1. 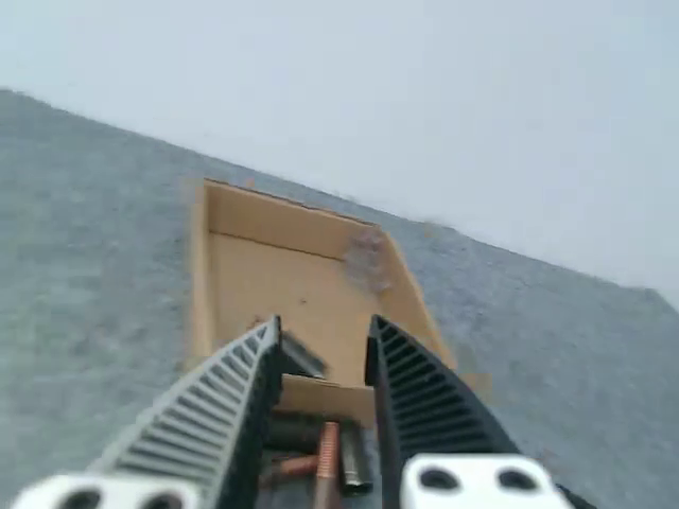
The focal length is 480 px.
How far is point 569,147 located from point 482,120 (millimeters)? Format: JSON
{"value_mm": 112}
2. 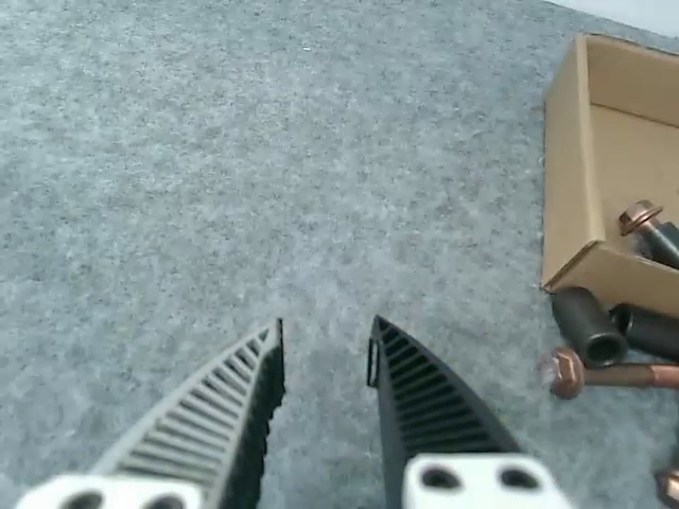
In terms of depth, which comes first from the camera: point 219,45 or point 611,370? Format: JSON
{"value": "point 611,370"}
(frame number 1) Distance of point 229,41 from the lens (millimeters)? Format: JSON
{"value_mm": 422}
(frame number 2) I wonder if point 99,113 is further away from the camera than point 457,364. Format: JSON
{"value": true}
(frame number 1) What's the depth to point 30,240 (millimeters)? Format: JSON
{"value_mm": 281}
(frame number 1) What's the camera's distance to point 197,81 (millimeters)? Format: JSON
{"value_mm": 443}
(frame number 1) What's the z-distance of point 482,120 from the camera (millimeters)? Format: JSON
{"value_mm": 500}
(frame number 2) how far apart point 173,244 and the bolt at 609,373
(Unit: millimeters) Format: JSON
{"value_mm": 188}
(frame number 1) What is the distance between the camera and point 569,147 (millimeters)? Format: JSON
{"value_mm": 531}
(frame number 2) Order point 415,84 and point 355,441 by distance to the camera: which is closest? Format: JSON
{"value": "point 355,441"}
